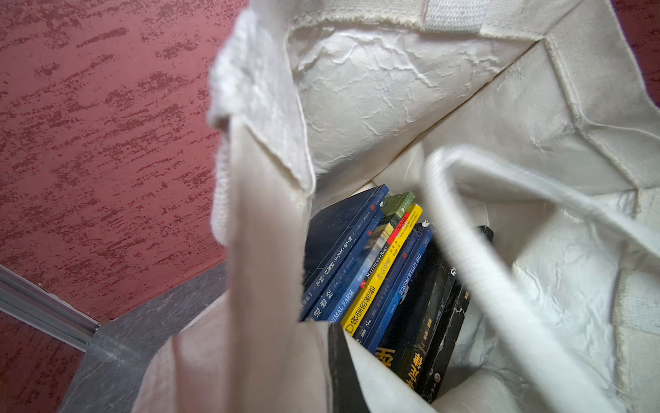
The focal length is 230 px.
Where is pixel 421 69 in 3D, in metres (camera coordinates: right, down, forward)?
(0.060, -0.081, 0.147)

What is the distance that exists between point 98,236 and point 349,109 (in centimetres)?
52.0

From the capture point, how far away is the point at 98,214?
405 mm

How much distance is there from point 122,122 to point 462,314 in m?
0.51

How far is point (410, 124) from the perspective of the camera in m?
0.20

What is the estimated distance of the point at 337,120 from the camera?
16.7 centimetres

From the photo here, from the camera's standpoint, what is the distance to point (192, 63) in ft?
1.16

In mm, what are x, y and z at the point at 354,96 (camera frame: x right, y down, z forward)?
(18, -66, 151)

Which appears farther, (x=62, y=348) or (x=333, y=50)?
(x=62, y=348)

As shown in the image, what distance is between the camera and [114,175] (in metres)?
0.39

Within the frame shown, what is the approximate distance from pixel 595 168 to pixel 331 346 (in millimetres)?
216

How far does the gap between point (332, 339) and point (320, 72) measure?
0.12 meters

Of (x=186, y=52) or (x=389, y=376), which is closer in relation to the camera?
(x=389, y=376)

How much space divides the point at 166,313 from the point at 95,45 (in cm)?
41.7

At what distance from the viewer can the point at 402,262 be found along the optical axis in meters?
0.23

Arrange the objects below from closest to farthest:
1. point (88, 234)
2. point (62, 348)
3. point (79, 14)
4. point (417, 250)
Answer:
point (417, 250)
point (79, 14)
point (88, 234)
point (62, 348)

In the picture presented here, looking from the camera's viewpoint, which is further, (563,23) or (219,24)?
(219,24)

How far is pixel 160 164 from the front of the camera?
0.40 m

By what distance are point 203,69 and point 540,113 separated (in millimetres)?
420

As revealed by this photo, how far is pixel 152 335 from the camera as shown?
41.4cm

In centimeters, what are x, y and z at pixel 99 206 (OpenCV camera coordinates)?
(-39.6, 0.2, 40.0)

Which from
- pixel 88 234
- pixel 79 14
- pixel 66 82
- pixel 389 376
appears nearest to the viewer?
pixel 389 376

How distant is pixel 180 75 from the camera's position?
355 millimetres
